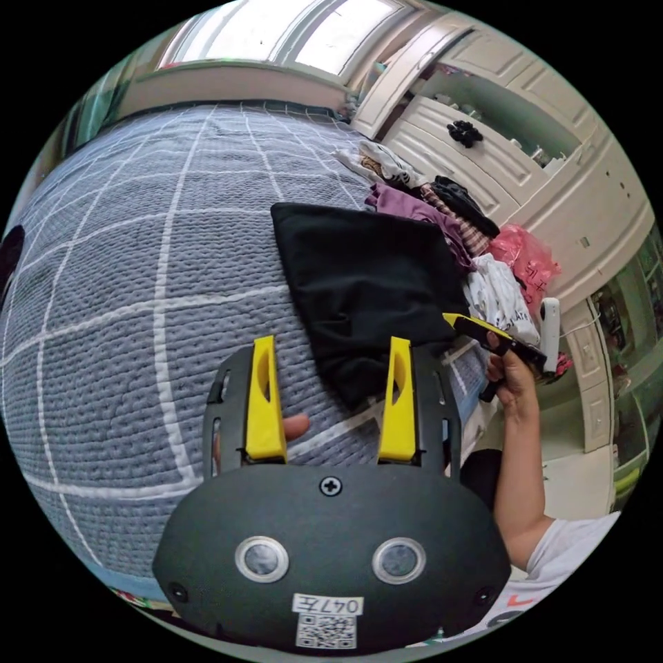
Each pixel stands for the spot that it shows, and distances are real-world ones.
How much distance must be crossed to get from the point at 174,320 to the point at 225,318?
0.051 metres

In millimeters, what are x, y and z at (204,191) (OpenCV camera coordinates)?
(-220, -247, 230)

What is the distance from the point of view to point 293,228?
0.223m

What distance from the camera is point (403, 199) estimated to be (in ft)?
1.271

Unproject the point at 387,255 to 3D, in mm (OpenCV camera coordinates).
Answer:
(82, -124, 277)

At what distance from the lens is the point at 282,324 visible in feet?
0.650

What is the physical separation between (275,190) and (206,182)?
134 millimetres

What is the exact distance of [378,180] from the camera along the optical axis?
1.671 ft

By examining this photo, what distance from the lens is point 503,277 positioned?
0.388 m

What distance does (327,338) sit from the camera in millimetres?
188

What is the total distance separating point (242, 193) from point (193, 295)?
23.1cm

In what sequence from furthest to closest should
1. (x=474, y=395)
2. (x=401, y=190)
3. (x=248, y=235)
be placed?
(x=401, y=190)
(x=474, y=395)
(x=248, y=235)

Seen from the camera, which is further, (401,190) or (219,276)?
(401,190)

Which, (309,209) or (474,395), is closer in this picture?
(309,209)

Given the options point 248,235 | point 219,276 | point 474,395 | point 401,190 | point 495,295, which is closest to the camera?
point 219,276

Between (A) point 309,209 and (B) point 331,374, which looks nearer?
(B) point 331,374

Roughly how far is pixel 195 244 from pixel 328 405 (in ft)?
0.801

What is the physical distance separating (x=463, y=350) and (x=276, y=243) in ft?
1.224

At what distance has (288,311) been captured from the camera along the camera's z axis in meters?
0.208

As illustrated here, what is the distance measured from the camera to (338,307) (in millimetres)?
207

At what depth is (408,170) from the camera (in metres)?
0.500

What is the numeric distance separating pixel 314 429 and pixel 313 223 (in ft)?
0.798

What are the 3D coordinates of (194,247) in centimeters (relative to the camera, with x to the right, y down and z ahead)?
(-16.8, -10.8, 18.6)
